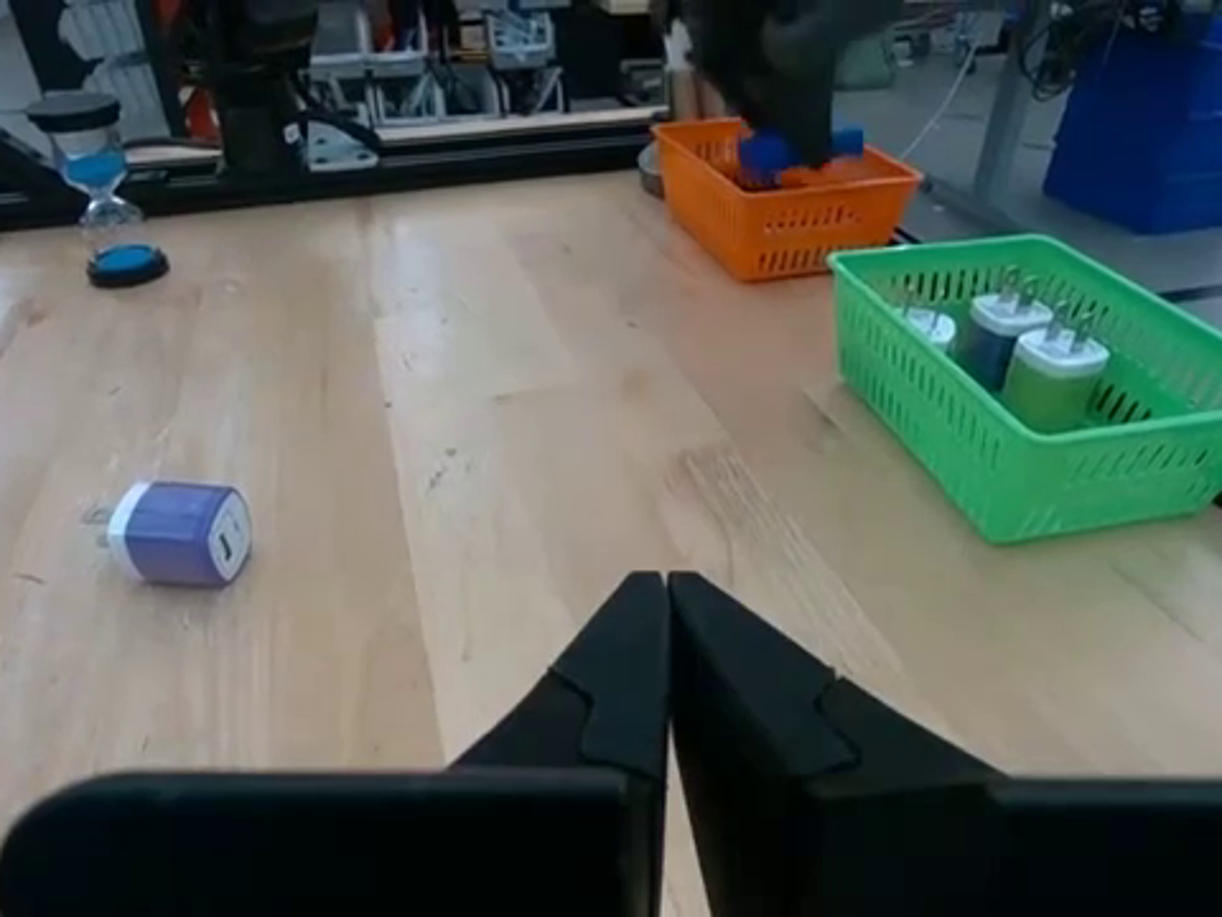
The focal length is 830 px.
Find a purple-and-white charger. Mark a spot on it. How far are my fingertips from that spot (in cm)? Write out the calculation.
Where the fingertips would meet: at (661, 603), depth ≈ 10.9 cm
Purple-and-white charger: at (182, 533), depth ≈ 26.9 cm
Forward = object depth − fingertip depth = 26.9 − 10.9 = 16.0 cm
Right of the fingertips ≈ -14.2 cm
Down from the fingertips ≈ 0.5 cm
Total distance = √(forward² + right² + down²) = √(16.0² + (-14.2)² + 0.5²) = 21.4 cm
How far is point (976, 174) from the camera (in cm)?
296.2
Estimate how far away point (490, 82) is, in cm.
211.5
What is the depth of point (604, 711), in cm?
6.7
